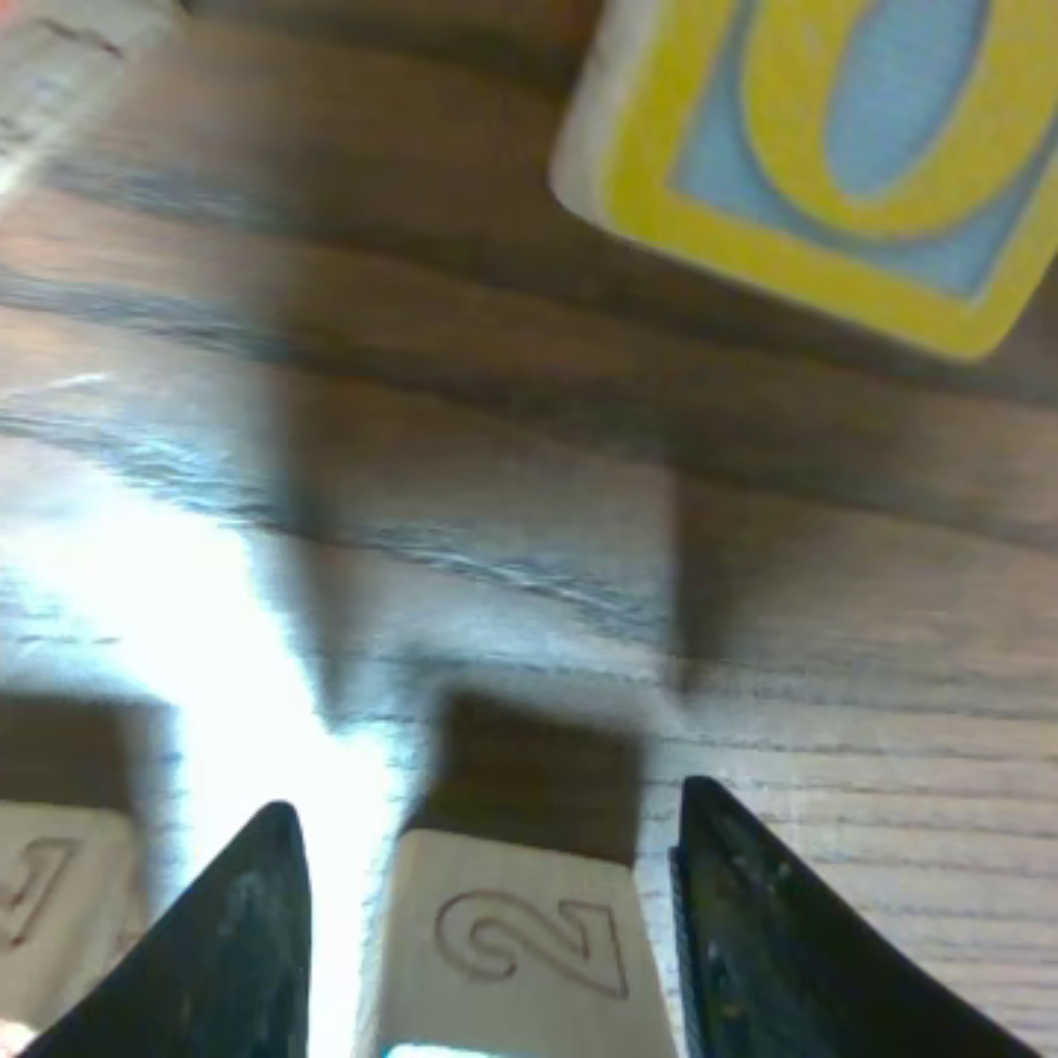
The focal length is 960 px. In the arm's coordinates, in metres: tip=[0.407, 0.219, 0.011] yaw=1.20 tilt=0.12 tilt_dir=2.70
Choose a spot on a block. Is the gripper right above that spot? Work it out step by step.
Block: pixel (465, 974)
Spot straight below the gripper: (464, 875)
Error right in the image ≈ 0.000 m
Error up in the image ≈ -0.001 m
Image right, in the arm's axes = (cos(yaw), sin(yaw)) = (cos(1.20), sin(1.20)) = (0.362, 0.932)
Image up, in the arm's axes = (-sin(yaw), cos(yaw)) = (-0.932, 0.362)
Move = error right × image right + error up × image up = 0.000 × (0.362, 0.932) + (-0.001) × (-0.932, 0.362) = (0.001, 0.000) m
New position = tip + move = (0.407, 0.219) + (0.001, 0.000) = (0.408, 0.219) m
Length of the move = √(0.001² + 0.000²) = 0.001 m
Lined up (within 0.02 m)? 0.001 < 0.02, so yes
